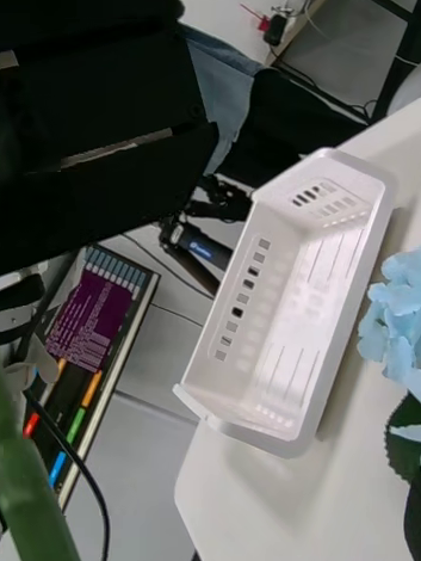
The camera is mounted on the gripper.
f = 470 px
camera-to-spot at pixel 112,431 distance: 2.3 m
nearest pick (the spot at pixel 290,7, the spot at pixel 415,451): the spot at pixel 415,451
the spot at pixel 339,449 observed depth: 0.5 m
farther from lens, the spot at pixel 125,90 or the spot at pixel 154,370: the spot at pixel 154,370
measured depth of the spot at pixel 159,528: 2.4 m
